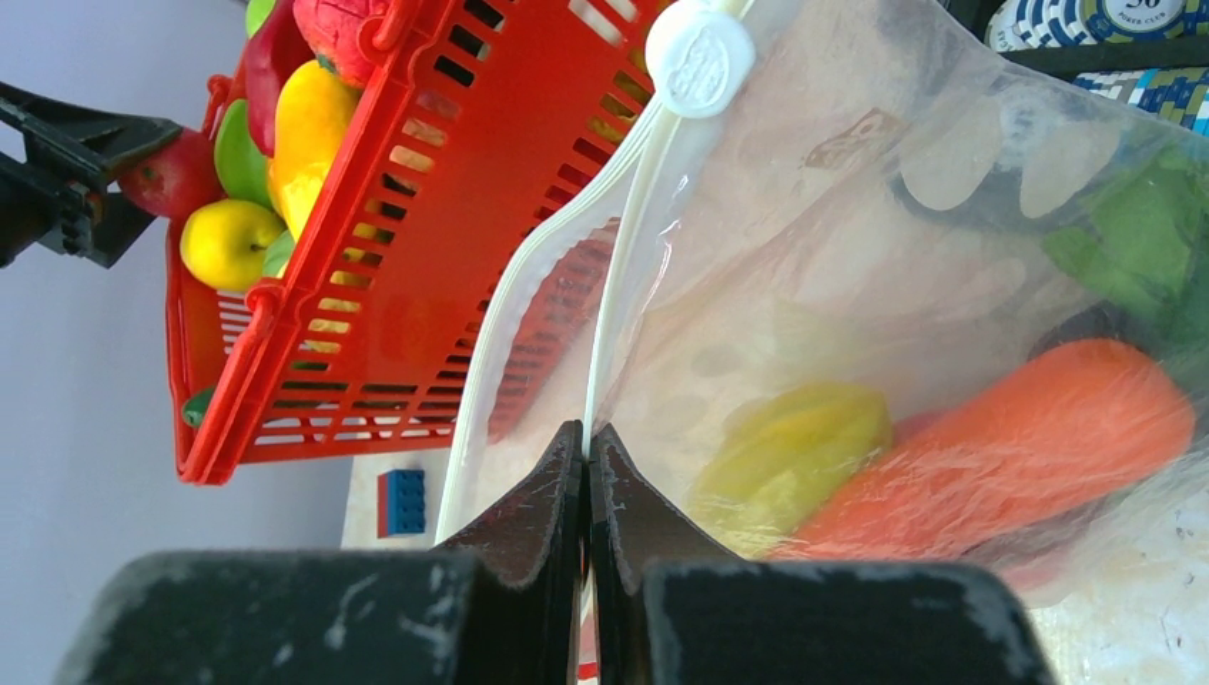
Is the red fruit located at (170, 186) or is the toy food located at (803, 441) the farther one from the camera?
The red fruit.
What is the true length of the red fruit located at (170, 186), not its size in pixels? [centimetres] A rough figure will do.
7 cm.
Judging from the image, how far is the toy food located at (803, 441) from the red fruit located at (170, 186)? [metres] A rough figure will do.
0.50 m.
